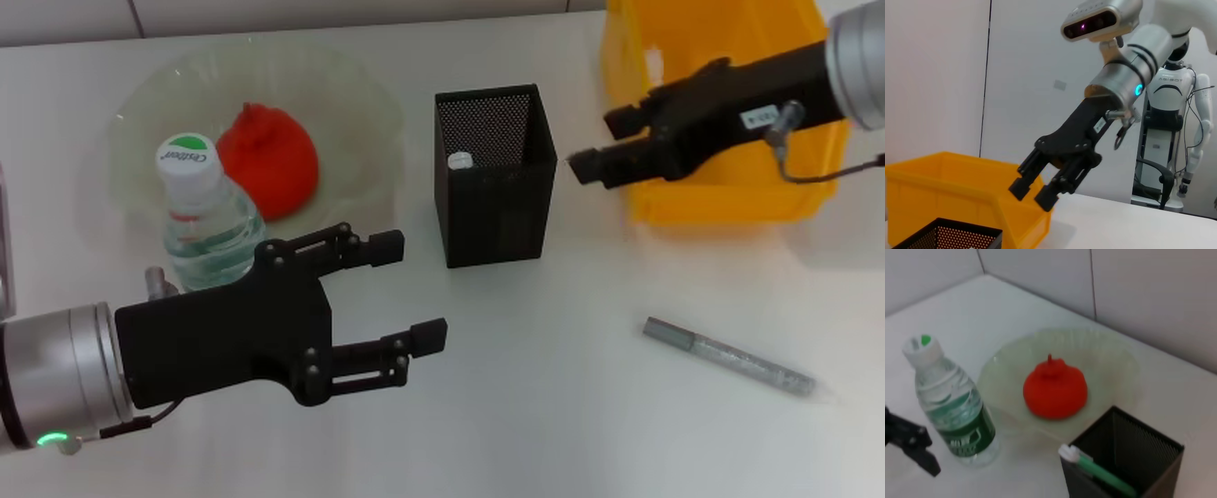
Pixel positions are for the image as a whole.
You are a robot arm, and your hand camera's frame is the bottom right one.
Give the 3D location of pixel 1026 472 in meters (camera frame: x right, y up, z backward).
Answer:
(-0.034, -0.118, -0.376)

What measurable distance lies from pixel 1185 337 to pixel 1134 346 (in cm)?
7.9

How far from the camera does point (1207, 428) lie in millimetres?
382

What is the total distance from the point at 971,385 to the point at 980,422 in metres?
0.05

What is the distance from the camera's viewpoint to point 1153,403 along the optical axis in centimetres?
42.4

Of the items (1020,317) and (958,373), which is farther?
(1020,317)

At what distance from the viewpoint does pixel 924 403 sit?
0.32 metres

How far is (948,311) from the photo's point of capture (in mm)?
724

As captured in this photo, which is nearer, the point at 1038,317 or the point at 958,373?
the point at 958,373

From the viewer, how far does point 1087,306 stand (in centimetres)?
60.8

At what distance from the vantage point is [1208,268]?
38.8 centimetres

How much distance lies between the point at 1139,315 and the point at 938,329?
412mm

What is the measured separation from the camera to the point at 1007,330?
622mm

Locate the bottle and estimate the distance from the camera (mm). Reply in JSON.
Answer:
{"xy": [953, 410], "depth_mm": 325}

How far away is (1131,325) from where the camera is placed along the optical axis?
548 millimetres

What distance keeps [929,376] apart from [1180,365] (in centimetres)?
35.1

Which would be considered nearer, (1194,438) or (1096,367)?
(1194,438)

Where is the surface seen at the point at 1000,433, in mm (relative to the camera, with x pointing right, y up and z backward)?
(-74, -80, -427)
